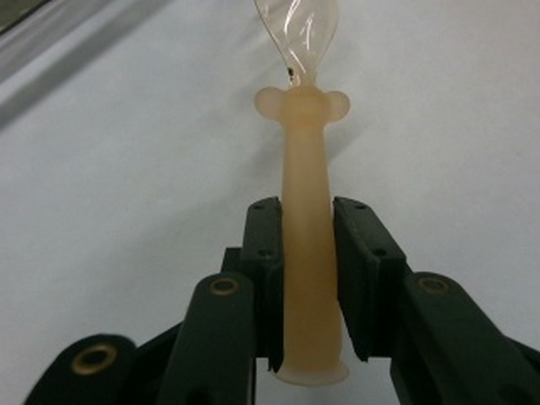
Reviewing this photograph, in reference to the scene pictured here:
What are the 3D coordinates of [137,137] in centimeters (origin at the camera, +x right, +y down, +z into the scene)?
(-4.4, -2.2, 12.4)

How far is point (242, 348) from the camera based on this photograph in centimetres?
5.2

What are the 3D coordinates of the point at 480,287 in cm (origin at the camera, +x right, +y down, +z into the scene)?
(7.0, 2.9, 12.0)

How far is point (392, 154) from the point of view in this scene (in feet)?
0.41

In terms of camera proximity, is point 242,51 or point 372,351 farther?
point 242,51

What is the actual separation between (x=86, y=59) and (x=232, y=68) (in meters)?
0.05

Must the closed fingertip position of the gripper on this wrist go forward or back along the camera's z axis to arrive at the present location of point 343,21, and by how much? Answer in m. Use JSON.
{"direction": "forward", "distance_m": 0.018}

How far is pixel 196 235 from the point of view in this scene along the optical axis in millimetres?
120

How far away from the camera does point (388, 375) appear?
108 millimetres

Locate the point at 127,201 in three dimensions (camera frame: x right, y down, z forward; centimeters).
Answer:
(-4.7, 0.0, 12.1)

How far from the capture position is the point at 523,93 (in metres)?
0.13

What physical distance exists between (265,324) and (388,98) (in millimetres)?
93

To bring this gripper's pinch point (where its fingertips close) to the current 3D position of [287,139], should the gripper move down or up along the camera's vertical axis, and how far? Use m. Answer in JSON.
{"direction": "up", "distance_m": 0.023}

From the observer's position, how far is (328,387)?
0.362 feet

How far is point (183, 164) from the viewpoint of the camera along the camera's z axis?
123 millimetres

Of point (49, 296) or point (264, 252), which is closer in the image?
point (264, 252)

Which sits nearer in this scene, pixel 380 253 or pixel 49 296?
pixel 380 253

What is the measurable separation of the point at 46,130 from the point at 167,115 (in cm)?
4.1

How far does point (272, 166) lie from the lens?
12.4 centimetres

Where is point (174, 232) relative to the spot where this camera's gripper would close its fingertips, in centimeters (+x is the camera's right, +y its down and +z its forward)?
(-4.3, 0.2, 0.7)

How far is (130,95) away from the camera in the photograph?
0.13 metres

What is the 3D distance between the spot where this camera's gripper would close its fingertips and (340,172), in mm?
24

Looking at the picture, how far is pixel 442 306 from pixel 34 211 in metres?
0.12

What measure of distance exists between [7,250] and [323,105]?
108 millimetres

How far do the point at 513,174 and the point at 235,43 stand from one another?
108mm
